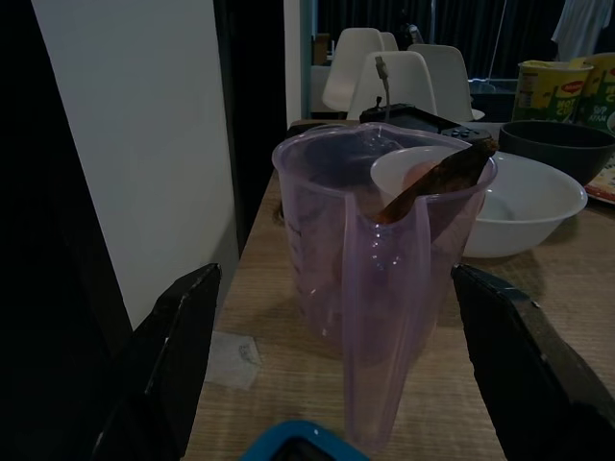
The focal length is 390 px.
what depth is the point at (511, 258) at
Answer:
29.5 centimeters.
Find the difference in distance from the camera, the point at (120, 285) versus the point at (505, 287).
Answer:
21.1 centimeters.
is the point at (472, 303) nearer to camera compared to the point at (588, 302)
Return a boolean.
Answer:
True
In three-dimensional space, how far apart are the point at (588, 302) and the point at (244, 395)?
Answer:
22.5 centimeters.
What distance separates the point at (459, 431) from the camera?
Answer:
17.5 centimeters.
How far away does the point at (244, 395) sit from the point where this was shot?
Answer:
19.6 centimeters.
